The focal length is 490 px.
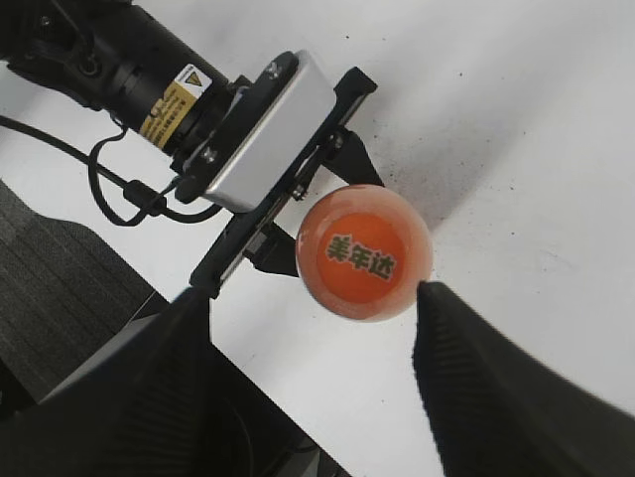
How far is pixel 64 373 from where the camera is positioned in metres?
1.145

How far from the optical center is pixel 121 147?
419 millimetres

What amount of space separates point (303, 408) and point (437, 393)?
316 mm

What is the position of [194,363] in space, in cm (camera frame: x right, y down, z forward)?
(-2.6, 3.0, 10.3)

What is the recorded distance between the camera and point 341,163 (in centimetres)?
28.4

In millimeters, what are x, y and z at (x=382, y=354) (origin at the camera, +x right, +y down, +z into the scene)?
(50, 106, 386)

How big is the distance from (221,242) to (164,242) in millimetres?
151

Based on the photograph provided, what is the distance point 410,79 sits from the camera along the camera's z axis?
391 millimetres

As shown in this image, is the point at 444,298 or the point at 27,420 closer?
the point at 27,420

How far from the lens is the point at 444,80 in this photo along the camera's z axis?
387mm

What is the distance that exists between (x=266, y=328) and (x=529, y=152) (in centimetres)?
24.9

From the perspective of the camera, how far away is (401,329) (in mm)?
385

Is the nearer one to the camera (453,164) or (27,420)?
(27,420)

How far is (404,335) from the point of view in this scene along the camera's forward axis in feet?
1.261

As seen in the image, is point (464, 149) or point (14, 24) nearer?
point (14, 24)

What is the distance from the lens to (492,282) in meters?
0.376

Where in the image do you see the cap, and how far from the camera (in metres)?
(366, 251), 0.152 metres

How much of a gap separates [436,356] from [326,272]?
0.189ft
